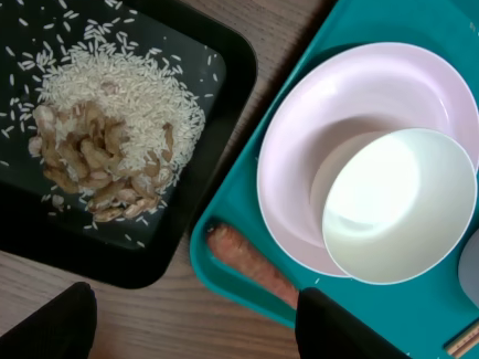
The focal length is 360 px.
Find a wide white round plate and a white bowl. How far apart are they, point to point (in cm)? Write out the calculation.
Wide white round plate: pixel (386, 86), depth ≈ 27.1 cm
White bowl: pixel (401, 200), depth ≈ 29.8 cm
Gap in the image plane ≈ 9.2 cm
Depth gap = 29.8 - 27.1 = 2.7 cm
Straight-line distance = √(gap in the image plane² + depth gap²) = √(9.2² + 2.7²) = 9.6 cm
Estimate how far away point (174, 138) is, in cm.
26.0
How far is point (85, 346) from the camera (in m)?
0.09
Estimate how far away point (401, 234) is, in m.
0.29
